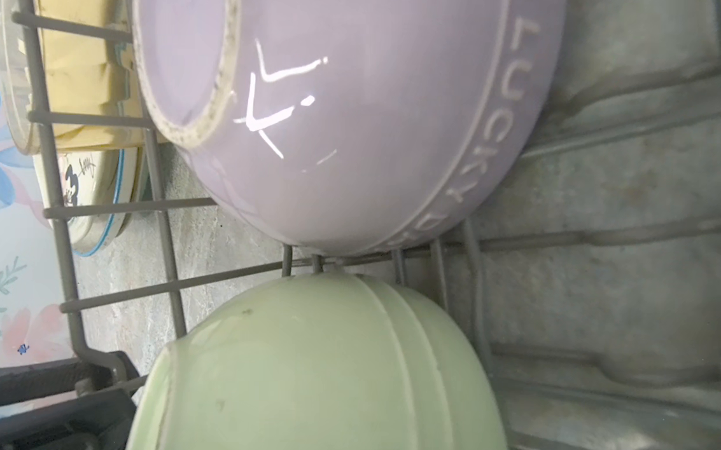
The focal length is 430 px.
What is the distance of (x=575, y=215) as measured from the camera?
0.381 ft

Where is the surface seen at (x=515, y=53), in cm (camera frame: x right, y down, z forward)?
(2.9, -3.0, 8.8)

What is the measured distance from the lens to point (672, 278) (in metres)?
0.104

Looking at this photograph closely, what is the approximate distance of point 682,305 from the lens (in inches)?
4.07

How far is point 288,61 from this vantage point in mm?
79

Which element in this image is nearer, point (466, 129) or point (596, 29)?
point (466, 129)

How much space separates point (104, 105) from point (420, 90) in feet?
0.678

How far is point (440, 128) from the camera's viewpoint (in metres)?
0.087

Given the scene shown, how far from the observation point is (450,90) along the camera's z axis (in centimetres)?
8.5

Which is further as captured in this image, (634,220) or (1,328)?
(1,328)

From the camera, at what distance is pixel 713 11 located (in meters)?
0.097

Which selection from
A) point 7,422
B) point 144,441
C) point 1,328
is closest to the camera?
point 144,441

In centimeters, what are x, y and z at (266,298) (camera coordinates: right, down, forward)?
(-2.2, 1.6, 9.6)

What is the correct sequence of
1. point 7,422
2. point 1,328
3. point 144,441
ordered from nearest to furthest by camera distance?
1. point 144,441
2. point 7,422
3. point 1,328

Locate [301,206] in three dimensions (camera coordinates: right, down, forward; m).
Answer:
(-0.014, -0.003, 0.094)

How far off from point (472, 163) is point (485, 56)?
0.020 metres

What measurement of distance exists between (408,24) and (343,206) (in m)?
0.035

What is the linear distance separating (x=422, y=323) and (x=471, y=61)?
1.99 inches

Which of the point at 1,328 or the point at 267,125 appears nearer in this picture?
the point at 267,125

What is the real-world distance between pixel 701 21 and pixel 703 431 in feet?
0.267

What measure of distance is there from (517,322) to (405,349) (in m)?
0.053

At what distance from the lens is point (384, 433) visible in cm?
7.8

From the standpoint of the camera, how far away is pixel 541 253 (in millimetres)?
122
